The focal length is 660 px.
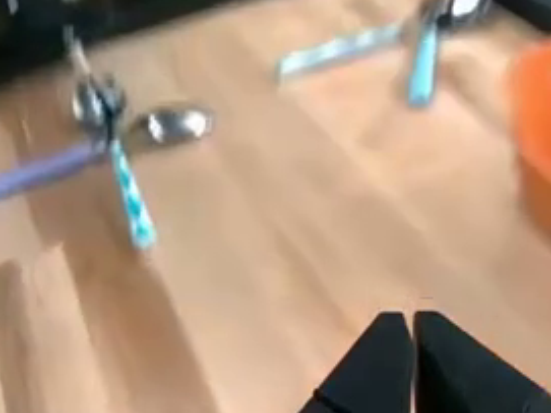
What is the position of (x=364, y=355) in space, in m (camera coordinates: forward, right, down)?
(0.084, 0.012, 0.019)

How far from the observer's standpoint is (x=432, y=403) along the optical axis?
8.2 cm

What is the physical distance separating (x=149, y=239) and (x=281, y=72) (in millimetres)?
180

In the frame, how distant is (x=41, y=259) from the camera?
391mm

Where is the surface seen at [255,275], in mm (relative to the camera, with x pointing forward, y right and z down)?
(353, -10, 37)

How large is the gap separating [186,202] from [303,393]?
155 millimetres

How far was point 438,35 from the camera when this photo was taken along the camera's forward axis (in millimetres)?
503

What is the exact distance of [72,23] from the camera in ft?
1.848

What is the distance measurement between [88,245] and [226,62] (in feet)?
0.656

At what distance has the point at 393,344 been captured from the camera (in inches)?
3.42

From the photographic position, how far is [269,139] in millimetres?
441

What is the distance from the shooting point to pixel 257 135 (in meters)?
0.447

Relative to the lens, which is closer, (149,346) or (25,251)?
(149,346)

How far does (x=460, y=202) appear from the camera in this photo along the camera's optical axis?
0.368 m

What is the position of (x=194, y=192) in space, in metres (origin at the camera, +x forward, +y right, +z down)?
(0.412, -0.048, -0.008)

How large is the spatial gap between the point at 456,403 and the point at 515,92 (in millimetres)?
277

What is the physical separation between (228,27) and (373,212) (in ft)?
0.863

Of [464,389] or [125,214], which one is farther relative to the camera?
[125,214]

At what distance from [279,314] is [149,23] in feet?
1.135

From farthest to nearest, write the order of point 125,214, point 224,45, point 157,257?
point 224,45 → point 125,214 → point 157,257

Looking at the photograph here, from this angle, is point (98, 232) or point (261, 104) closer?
point (98, 232)

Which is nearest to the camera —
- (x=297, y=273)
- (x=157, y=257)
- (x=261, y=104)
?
(x=297, y=273)

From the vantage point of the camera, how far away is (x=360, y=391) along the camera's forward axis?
0.073 metres
